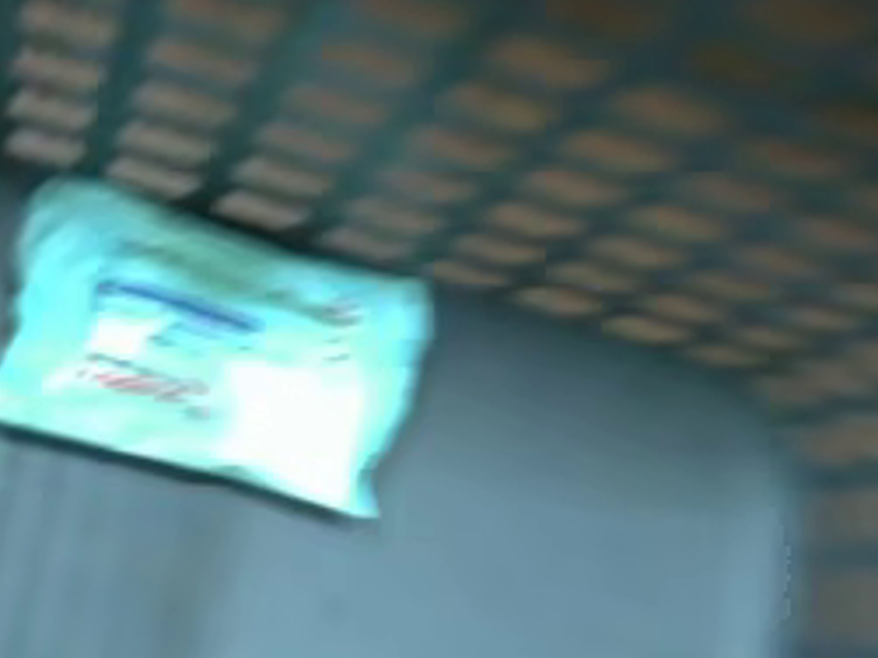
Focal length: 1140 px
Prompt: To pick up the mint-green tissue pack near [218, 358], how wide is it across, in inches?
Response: 3.0 in

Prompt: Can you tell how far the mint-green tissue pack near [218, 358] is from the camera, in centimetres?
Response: 35.3 cm

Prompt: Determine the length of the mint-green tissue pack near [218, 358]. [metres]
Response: 0.130 m

